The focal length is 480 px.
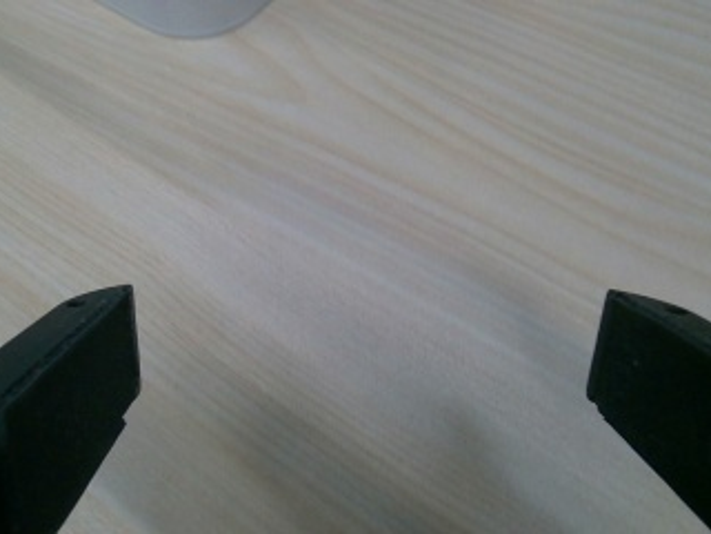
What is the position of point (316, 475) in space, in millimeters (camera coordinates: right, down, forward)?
(-10, 51, 117)

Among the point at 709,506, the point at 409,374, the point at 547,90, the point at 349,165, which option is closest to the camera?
the point at 709,506

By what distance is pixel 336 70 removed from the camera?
0.575 feet

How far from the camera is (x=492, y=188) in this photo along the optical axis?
15.9 centimetres

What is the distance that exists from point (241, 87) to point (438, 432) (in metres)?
0.13

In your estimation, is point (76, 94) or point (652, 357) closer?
point (652, 357)

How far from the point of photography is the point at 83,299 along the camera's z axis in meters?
0.08

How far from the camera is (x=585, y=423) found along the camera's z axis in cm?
13.0

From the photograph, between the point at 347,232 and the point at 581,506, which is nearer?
the point at 581,506

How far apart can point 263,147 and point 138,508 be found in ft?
0.36

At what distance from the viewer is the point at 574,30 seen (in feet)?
0.65

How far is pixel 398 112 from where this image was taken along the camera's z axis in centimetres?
16.9

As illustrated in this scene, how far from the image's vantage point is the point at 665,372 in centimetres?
7.9

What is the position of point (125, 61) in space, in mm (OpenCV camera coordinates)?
(-83, -74, 167)

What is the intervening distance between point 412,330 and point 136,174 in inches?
3.83

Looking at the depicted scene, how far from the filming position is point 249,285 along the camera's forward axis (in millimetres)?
136
